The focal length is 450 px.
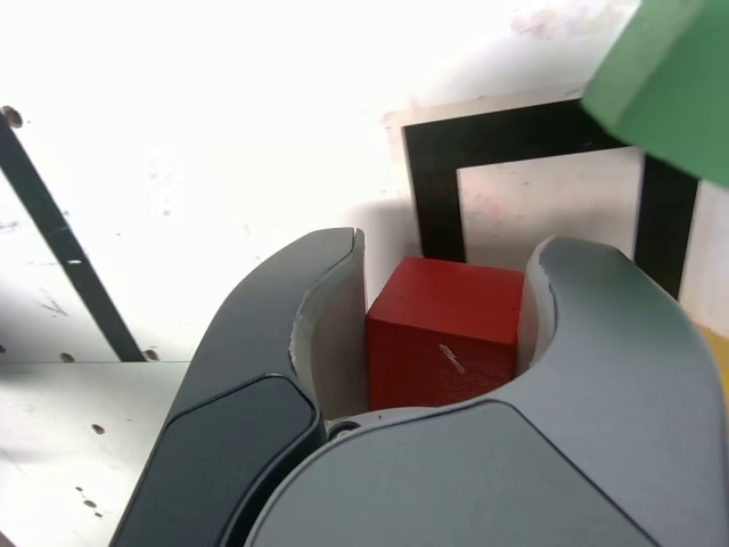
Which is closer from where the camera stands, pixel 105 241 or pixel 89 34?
pixel 89 34

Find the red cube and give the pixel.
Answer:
[447, 331]

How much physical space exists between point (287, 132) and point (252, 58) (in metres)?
0.028

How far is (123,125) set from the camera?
183 mm

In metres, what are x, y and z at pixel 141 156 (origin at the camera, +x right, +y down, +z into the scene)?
(-0.094, -0.050, 0.189)

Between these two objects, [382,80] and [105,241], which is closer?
[382,80]

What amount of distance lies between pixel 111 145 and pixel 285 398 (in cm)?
16.9

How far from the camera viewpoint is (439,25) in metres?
0.141

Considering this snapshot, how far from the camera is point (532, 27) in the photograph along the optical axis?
0.136m

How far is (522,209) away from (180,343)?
0.621 feet

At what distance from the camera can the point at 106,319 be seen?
24.8 cm

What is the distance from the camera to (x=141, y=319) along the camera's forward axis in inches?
9.52

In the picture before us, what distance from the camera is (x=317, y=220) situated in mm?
187

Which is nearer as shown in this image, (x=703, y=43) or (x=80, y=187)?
(x=703, y=43)

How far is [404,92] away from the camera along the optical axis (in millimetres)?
154

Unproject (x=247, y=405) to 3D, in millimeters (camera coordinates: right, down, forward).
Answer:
(-18, 21, 70)

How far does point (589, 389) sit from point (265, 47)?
0.488 feet

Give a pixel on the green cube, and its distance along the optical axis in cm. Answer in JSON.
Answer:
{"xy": [672, 80], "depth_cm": 10.3}

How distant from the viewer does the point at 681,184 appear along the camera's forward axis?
0.494 ft
